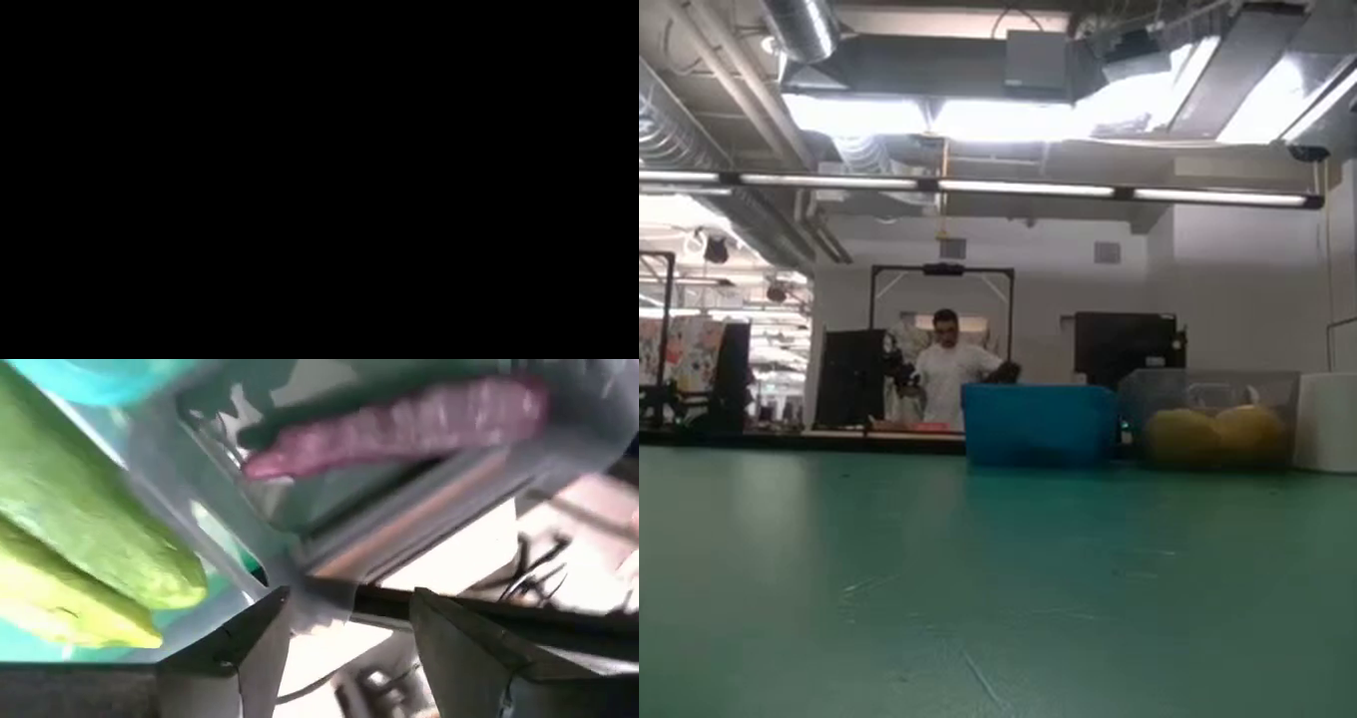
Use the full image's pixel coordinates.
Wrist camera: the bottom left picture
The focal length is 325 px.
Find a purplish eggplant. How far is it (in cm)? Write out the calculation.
Pixel: (400, 423)
Opposite edges: (263, 451), (547, 401)
Apparent size = sqrt((547 - 263)**2 + (451 - 401)**2) = 288 px
Actual size ~ 15.8 cm
Depth = focal length * actual size / apparent size = 325 * 15.8 / 288 = 17.8 cm
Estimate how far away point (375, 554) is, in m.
0.207
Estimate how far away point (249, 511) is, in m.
0.200
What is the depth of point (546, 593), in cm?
237.8
